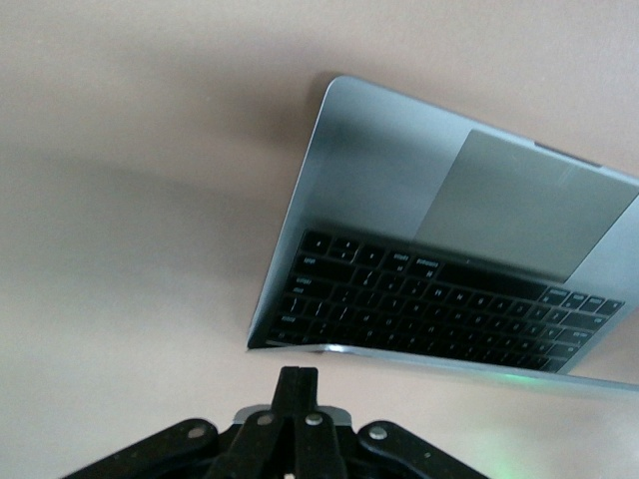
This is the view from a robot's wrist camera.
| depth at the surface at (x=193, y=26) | 18.0 cm |
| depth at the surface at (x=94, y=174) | 21.5 cm |
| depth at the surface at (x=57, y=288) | 25.6 cm |
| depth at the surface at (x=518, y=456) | 46.5 cm |
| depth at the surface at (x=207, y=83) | 19.5 cm |
